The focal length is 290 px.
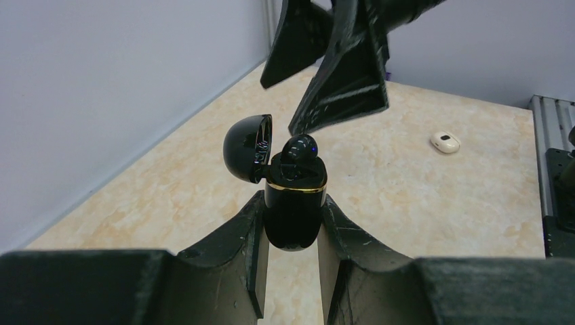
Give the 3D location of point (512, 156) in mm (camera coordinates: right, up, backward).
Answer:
(426, 11, -559)

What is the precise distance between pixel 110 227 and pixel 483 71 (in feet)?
2.896

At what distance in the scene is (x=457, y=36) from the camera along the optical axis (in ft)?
2.314

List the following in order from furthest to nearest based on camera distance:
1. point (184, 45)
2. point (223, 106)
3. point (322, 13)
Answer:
point (223, 106) > point (184, 45) > point (322, 13)

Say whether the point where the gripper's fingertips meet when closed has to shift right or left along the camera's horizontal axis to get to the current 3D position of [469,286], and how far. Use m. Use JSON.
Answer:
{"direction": "right", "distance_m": 0.019}

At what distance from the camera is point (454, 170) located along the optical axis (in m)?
0.539

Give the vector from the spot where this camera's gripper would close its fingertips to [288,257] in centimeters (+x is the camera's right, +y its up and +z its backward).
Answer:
(-0.5, -12.0, -27.8)

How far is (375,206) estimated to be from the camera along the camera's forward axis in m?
0.488

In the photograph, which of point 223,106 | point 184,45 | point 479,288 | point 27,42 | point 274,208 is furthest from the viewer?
point 223,106

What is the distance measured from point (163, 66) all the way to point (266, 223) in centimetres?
61.8

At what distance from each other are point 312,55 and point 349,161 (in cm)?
29.8

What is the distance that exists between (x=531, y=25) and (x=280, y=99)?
577 millimetres

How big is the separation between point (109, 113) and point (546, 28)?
91.5cm

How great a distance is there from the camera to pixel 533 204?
0.476 m

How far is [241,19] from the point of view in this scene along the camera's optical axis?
2.622 feet

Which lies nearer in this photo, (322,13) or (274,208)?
(274,208)

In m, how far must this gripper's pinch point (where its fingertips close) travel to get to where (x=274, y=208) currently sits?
0.045

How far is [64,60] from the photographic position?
45.8 centimetres

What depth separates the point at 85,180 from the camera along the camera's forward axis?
546 mm

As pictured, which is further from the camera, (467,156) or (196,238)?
(467,156)

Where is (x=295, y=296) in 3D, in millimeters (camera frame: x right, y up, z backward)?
(4, -178, -385)

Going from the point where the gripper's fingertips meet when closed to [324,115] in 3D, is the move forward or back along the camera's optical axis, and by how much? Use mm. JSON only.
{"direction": "forward", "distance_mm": 82}

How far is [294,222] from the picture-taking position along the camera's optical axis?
0.347 feet

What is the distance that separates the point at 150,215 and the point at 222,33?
49.9 centimetres

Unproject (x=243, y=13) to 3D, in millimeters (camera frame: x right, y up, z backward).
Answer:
(-133, 409, -800)

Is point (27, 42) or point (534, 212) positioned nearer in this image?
point (27, 42)

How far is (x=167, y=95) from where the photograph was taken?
65.6 centimetres
